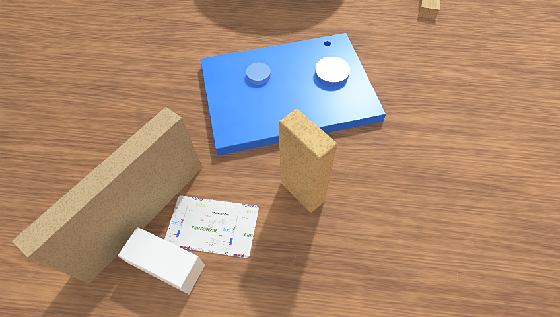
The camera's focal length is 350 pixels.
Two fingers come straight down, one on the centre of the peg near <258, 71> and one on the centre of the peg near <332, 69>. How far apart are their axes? 3.6 in
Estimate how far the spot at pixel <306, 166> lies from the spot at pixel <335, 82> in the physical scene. 6.5 in
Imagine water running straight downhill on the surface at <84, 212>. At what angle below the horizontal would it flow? 90°
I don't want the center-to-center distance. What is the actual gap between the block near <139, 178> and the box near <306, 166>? 3.5 in
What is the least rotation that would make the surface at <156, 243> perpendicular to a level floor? 90°
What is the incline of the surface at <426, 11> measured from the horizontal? 89°
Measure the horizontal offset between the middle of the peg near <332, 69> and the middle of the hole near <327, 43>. 2.2 in
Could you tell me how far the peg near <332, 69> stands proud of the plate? 0.3 in
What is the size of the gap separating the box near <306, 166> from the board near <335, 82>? 1.6 in
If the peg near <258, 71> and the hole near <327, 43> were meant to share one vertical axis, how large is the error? 4.1 in
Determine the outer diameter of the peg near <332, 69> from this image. 1.6 in
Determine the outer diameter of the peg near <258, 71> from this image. 1.2 in
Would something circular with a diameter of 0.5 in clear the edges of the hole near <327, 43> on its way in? No
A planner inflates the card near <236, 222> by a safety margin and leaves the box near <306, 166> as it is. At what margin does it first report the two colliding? 1.4 in
